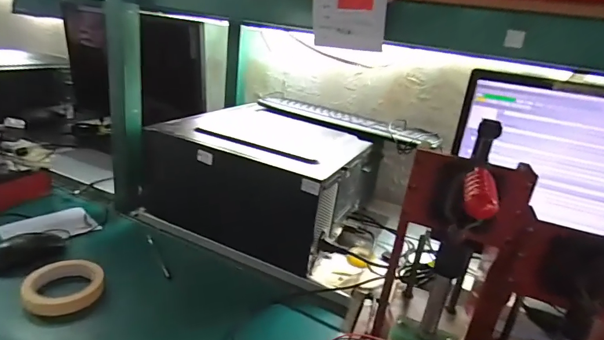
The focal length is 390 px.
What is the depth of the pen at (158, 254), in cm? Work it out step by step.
Edges: (148, 234), (170, 279)
True size across the view ≈ 8.9 cm
Apparent size = sqrt((170 - 148)^2 + (279 - 234)^2) = 50 px
Distance from the camera = focal length * true size / apparent size = 390 * 8.9 / 50 = 69.4 cm
